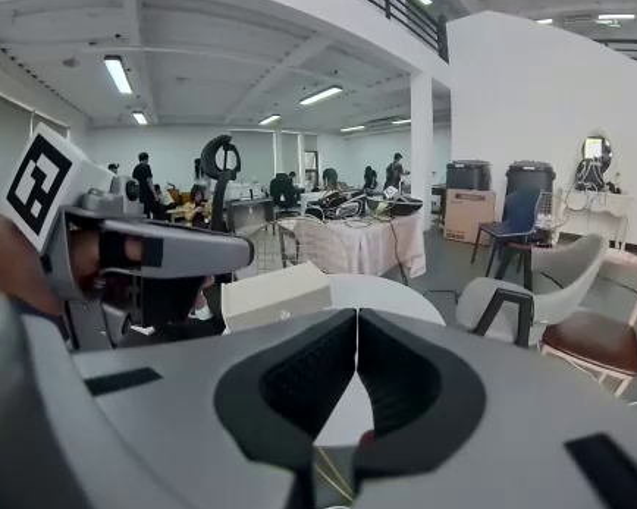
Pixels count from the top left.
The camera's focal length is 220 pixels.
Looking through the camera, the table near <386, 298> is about 22 inches away.
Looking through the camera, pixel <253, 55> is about 88 inches away.
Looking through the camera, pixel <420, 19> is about 80 inches away.
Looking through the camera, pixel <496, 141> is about 91 inches away.
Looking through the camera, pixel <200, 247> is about 6 inches away.
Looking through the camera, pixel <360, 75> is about 114 inches away.
